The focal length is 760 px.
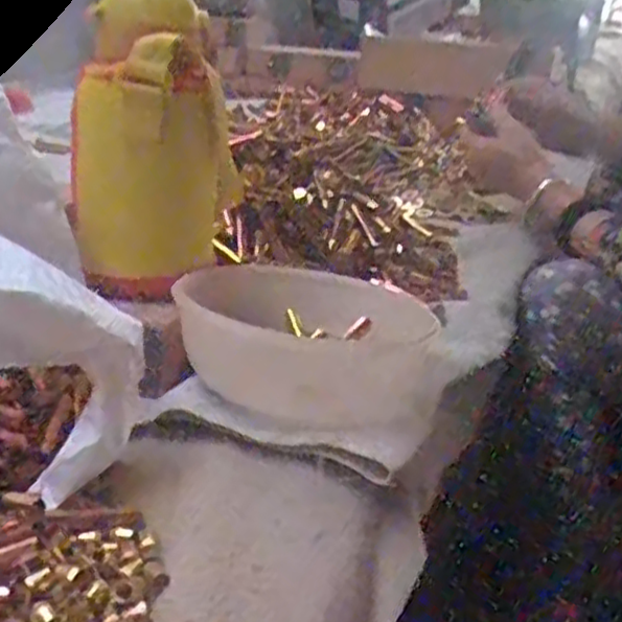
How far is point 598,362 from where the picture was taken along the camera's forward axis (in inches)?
26.53

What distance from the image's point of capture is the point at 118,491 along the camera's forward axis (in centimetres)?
38.0

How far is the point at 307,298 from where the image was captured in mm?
517

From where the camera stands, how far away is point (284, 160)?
633mm

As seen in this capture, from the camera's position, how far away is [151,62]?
0.42 m

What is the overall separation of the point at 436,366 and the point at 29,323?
9.91 inches

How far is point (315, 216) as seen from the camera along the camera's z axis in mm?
630

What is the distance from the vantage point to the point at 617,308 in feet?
2.20

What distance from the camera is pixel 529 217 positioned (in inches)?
30.76

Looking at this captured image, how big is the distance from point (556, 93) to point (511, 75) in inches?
5.69

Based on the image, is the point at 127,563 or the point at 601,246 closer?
the point at 127,563

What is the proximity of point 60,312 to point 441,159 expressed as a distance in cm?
71.0

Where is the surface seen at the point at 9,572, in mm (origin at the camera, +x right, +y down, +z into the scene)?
(-126, 109, 319)

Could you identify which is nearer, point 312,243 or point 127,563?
point 127,563

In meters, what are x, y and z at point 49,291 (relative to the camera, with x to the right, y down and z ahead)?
(-0.121, -0.009, 0.352)

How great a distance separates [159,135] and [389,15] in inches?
51.60

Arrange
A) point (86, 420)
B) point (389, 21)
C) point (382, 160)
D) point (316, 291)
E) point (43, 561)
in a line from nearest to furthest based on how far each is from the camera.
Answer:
point (43, 561), point (86, 420), point (316, 291), point (382, 160), point (389, 21)

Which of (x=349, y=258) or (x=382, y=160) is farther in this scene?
(x=382, y=160)

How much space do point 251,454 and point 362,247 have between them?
290mm

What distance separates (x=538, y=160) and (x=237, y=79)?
686mm

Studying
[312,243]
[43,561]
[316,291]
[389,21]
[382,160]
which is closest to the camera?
[43,561]

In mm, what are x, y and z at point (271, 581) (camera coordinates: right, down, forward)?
(-18, 123, 346)

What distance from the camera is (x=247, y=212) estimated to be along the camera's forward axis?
0.61 metres
